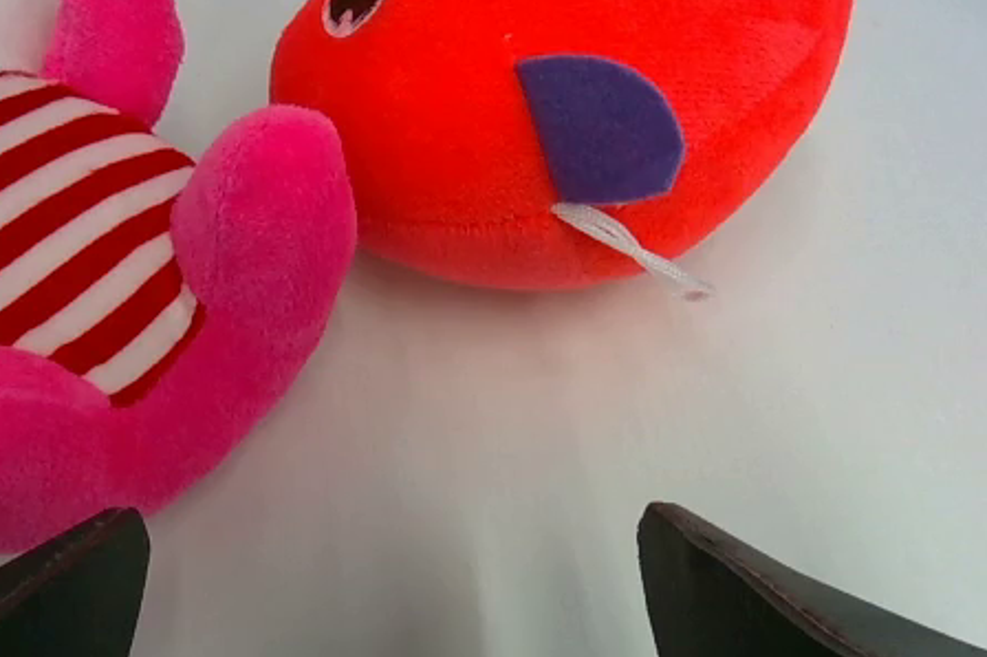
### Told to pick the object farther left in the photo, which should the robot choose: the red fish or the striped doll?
the striped doll

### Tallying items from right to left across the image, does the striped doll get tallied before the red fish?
no

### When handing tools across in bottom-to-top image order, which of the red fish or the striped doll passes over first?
the striped doll

